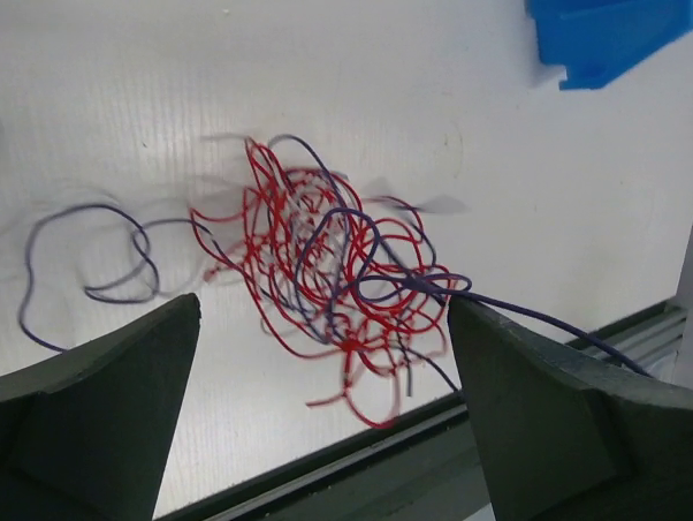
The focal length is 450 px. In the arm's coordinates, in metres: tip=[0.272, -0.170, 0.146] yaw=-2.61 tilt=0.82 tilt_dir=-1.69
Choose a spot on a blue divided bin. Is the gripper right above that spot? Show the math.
Blue divided bin: pixel (602, 19)
Spot straight below the gripper: (196, 228)
Error right in the image: about 0.280 m
Error up in the image: about 0.131 m
Image right, in the arm's axes = (cos(yaw), sin(yaw)) = (cos(-2.61), sin(-2.61)) = (-0.862, -0.507)
Image up, in the arm's axes = (-sin(yaw), cos(yaw)) = (0.507, -0.862)
Move = error right * image right + error up * image up = 0.280 * (-0.862, -0.507) + 0.131 * (0.507, -0.862) = (-0.175, -0.255) m
Goal = tip + move = (0.272, -0.170) + (-0.175, -0.255) = (0.097, -0.425) m
Length of the move = sqrt((-0.175)^2 + (-0.255)^2) = 0.309 m
Lined up (within 0.02 m)? 0.309 >= 0.02, so no
